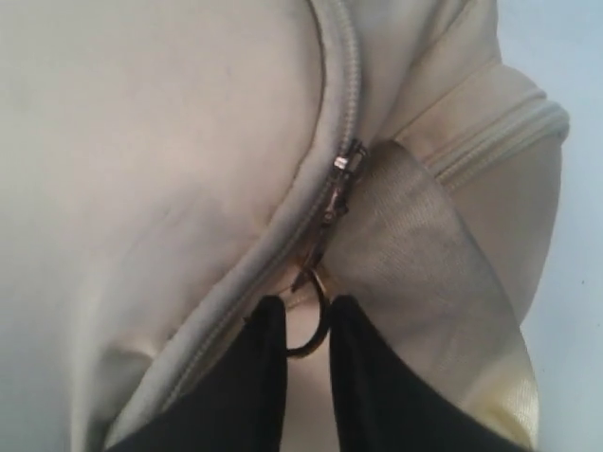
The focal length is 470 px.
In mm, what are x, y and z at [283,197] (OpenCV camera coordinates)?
(-5, -7, 115)

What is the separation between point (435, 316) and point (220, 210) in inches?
2.82

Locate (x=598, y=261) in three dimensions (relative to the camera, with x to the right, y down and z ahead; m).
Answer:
(0.152, 0.018, 0.243)

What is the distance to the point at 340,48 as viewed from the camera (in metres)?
0.12

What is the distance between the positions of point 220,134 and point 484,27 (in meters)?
0.09

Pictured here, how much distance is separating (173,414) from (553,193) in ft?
0.44

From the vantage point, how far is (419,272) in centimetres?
13.4

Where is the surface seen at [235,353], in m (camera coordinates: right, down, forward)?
(-0.012, 0.024, 0.089)

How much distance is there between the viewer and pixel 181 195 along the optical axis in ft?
0.39

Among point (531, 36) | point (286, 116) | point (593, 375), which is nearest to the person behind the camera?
point (286, 116)

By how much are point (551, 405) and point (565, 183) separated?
0.12m

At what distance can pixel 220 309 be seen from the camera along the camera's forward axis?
4.36 inches

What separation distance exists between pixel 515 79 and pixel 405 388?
0.376 ft

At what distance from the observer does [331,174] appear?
0.12m

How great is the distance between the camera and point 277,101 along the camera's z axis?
0.372 feet

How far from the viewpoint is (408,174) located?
0.430 ft

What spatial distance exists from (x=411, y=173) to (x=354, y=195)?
0.060 ft

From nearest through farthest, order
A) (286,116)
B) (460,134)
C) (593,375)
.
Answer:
(286,116) < (460,134) < (593,375)

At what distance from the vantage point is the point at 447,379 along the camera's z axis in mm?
151

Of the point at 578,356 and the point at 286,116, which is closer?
the point at 286,116

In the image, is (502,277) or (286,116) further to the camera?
(502,277)

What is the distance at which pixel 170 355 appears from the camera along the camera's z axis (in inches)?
4.29

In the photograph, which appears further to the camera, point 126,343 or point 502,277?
point 502,277
